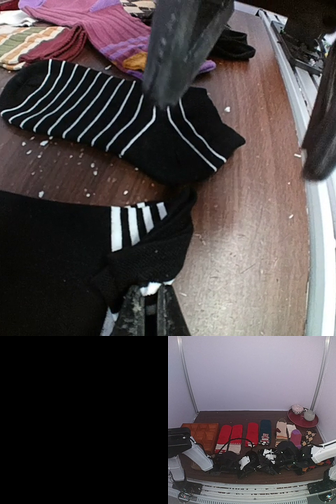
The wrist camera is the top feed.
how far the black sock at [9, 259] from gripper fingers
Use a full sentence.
From the end effector fingertips to the black sock at [9, 259] it is 6.9 cm.
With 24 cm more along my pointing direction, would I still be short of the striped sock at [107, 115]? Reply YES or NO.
NO
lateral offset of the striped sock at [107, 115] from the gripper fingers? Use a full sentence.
Centering the tool tip on the striped sock at [107, 115] calls for a sideways translation of 3.1 cm left.
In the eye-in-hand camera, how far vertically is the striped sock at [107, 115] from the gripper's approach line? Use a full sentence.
In the end effector frame, the vertical misalignment between the approach axis and the striped sock at [107, 115] is 5.7 cm up.
